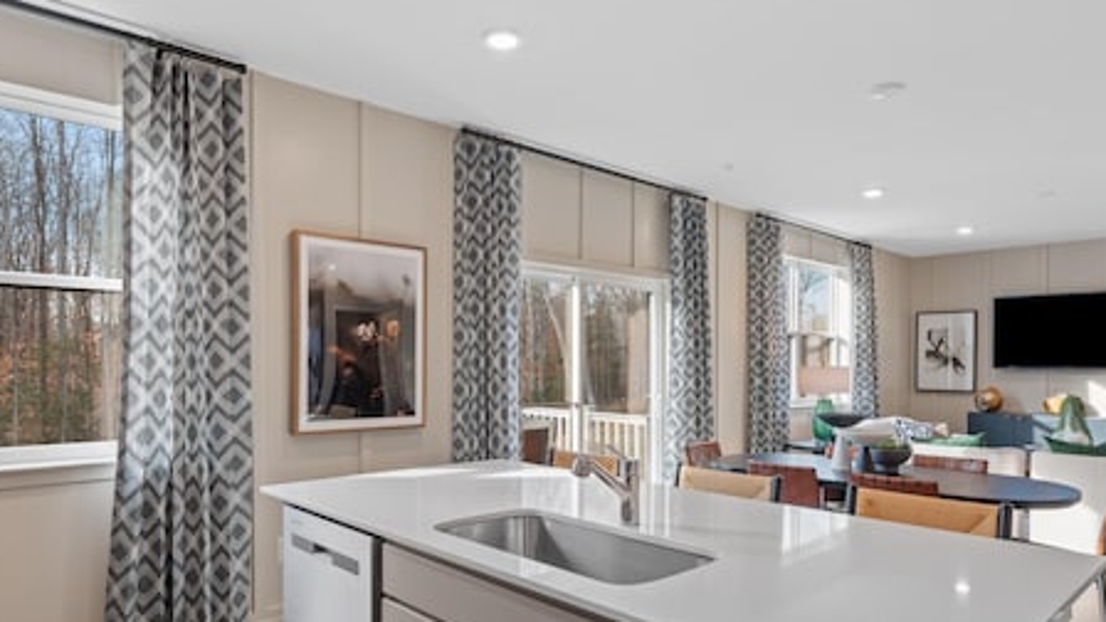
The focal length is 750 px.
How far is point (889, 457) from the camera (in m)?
3.84
